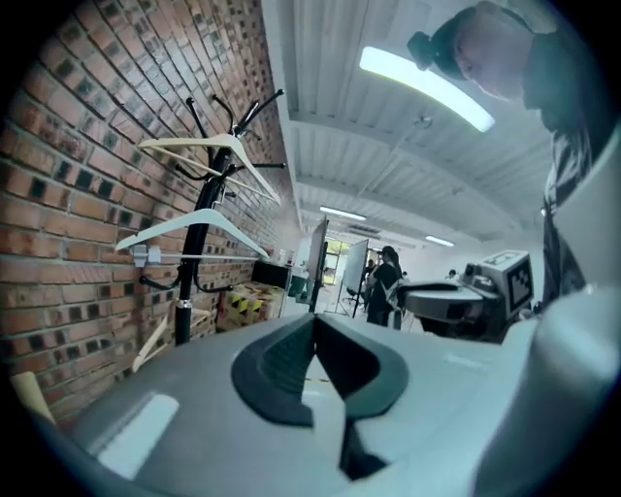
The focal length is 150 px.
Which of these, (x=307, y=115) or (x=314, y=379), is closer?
(x=314, y=379)

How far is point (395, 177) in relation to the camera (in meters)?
2.27

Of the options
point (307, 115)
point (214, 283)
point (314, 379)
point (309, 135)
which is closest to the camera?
point (214, 283)

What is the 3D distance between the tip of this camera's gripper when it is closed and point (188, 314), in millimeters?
471

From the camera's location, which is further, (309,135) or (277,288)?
(309,135)

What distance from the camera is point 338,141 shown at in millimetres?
1849

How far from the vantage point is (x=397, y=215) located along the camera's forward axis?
332.5 centimetres

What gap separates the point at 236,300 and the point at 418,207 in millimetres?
3870

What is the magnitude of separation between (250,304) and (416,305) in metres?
1.05

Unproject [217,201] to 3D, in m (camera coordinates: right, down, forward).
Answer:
(-0.291, -0.134, 0.394)

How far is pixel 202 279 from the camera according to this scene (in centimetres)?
74.2

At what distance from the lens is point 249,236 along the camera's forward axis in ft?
4.35

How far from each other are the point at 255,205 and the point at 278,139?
792 mm

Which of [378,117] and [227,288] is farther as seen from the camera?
[378,117]

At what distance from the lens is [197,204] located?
34.6 cm

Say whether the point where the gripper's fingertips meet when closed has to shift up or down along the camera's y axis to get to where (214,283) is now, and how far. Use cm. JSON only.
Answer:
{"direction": "down", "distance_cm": 21.6}

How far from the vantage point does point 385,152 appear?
5.912ft

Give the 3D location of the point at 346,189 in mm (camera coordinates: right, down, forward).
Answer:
(726, -1181, 2967)

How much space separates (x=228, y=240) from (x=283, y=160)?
1.35 meters

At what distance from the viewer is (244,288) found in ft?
3.85

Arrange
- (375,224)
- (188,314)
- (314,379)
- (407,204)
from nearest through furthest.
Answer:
1. (188,314)
2. (314,379)
3. (407,204)
4. (375,224)

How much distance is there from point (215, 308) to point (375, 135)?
2.41 meters

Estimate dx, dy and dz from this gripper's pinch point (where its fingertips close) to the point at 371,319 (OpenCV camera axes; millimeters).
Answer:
(781, 961, 1669)

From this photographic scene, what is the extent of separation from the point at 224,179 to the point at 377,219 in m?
4.02

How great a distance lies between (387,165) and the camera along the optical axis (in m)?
2.03

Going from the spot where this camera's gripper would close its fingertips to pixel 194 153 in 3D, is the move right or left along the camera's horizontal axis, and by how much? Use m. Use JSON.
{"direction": "left", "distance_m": 0.524}

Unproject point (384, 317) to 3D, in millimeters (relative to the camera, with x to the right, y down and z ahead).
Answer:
(929, 943, 1668)
